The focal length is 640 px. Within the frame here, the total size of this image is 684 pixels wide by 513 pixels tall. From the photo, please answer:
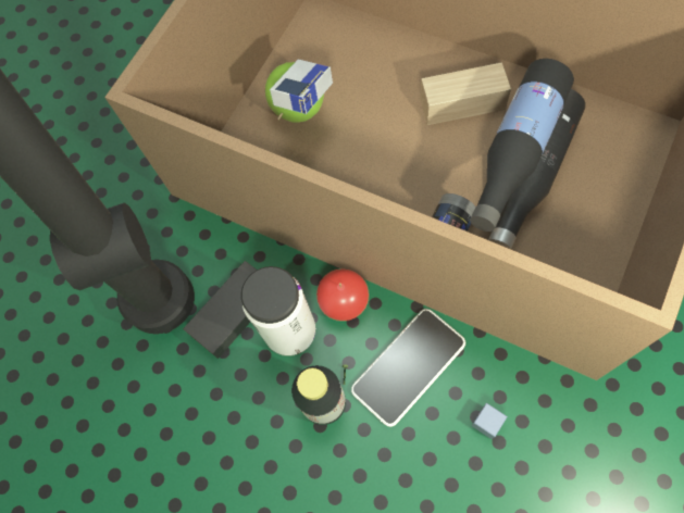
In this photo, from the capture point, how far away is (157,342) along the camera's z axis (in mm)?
813

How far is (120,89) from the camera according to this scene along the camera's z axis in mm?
691

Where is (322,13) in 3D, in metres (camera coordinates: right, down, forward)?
(-0.029, -0.368, 0.989)

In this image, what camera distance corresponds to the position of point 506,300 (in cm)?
66.7

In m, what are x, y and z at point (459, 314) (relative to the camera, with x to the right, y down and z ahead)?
(0.142, 0.071, 0.775)

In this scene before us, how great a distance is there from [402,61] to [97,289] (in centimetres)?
53.3

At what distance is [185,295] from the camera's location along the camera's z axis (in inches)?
31.43

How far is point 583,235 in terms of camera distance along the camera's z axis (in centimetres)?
82.2

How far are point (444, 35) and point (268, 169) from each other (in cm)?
43.6

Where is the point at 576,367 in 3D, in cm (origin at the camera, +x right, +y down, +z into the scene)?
(27.6, 13.1, 74.8)

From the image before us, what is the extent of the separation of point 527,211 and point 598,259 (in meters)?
0.110

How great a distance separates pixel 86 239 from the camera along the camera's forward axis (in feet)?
2.014

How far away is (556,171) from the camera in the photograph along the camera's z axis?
81.2 cm

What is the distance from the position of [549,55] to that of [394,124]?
230 millimetres

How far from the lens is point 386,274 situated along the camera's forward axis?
2.524ft

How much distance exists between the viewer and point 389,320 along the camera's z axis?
80.1cm
